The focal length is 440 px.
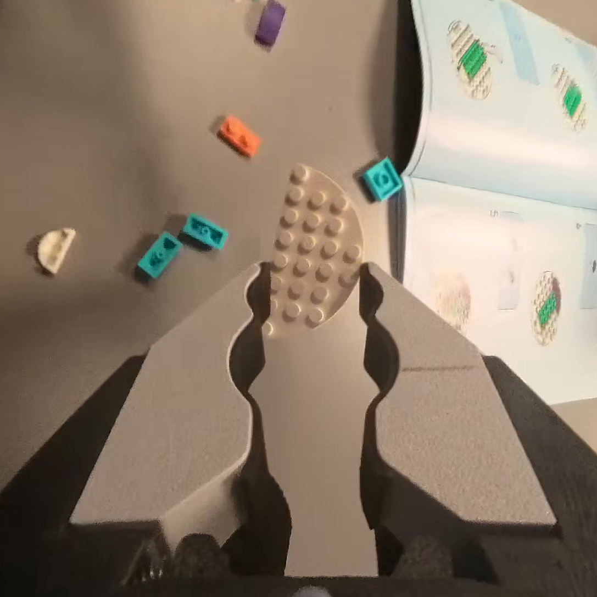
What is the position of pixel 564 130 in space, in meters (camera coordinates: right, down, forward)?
(0.151, -0.095, 0.247)

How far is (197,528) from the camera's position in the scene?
0.067 m

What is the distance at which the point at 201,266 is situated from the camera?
0.175 meters

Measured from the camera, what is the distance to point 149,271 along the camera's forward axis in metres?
0.162

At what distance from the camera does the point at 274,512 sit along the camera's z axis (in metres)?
0.185

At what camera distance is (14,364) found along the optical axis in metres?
0.147

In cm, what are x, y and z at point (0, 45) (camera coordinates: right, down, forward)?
(-9.6, -8.1, 14.9)

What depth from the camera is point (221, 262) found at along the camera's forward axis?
17.9cm

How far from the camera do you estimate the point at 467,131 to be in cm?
21.9

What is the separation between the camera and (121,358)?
0.161 meters

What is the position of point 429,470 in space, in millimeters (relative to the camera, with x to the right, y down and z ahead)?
(21, 28, 69)

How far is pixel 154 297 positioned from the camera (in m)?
0.167
